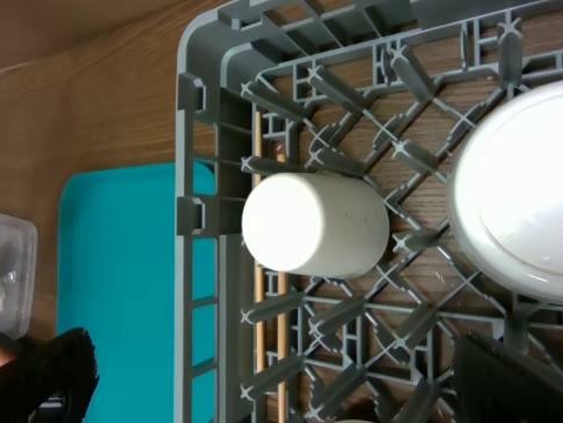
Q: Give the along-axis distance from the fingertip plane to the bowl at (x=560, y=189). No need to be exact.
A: 9 cm.
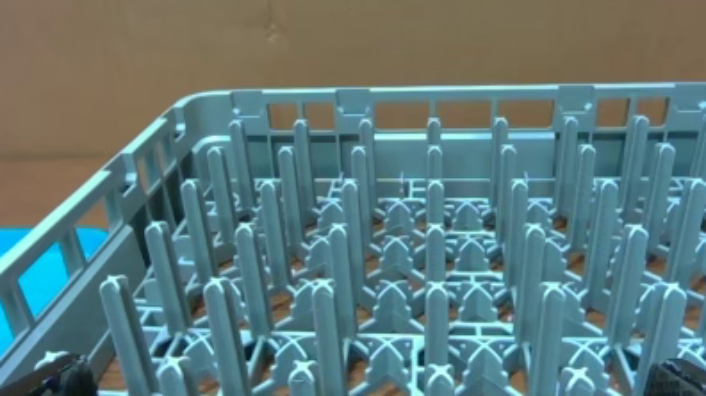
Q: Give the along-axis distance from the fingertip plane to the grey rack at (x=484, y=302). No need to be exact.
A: 23 cm.
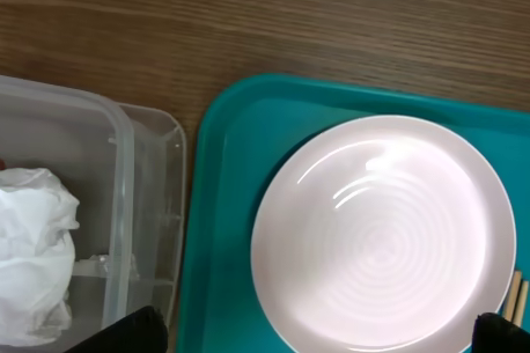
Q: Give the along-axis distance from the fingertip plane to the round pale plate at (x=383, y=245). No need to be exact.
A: 16 cm.
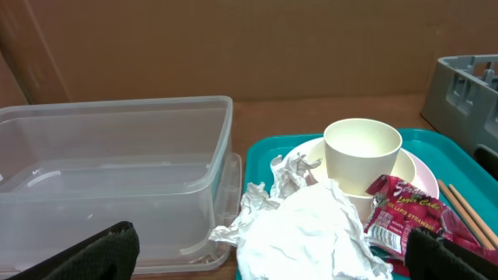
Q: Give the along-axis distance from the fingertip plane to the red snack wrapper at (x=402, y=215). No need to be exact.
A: 13 cm.
